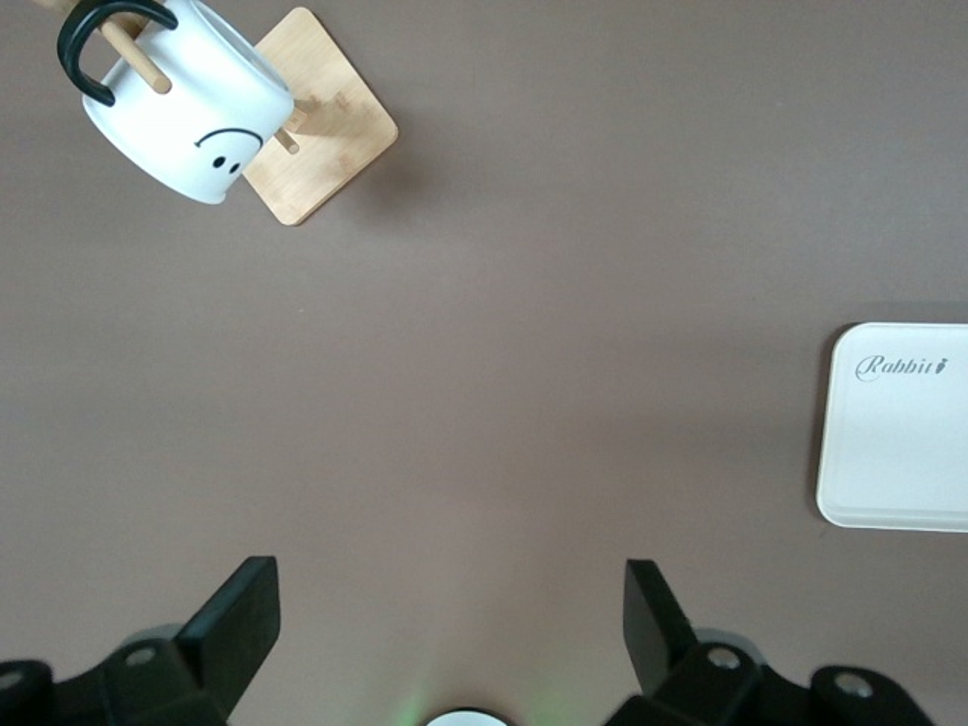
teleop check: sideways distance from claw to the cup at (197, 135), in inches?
left: 6.1 inches
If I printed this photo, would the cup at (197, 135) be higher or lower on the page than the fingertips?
higher
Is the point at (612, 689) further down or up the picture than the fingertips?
down
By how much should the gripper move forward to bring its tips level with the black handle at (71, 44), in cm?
16.2 centimeters
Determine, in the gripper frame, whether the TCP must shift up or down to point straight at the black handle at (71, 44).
up
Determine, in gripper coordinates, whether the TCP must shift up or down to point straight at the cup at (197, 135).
up
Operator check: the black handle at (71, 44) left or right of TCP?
left
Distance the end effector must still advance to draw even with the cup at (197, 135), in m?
0.180 meters
